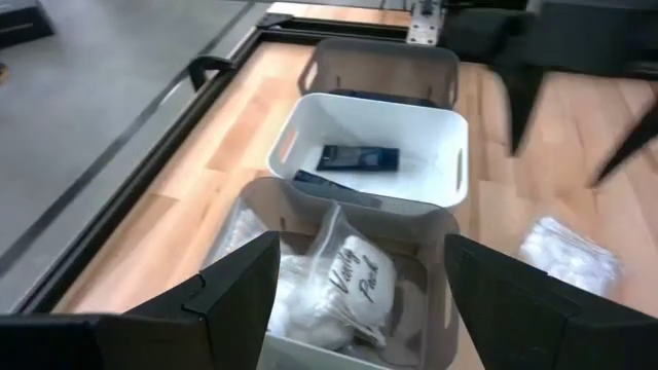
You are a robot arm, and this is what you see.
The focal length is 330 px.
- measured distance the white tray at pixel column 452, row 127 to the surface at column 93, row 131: 2.108 metres
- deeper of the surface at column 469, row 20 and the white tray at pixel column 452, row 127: the white tray at pixel column 452, row 127
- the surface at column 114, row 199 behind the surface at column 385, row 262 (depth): 0.087 metres
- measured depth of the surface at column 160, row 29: 2.595 metres
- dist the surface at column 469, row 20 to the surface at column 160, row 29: 2.994 metres
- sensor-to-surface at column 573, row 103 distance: 0.504 metres
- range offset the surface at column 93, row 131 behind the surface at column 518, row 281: 1.783 metres
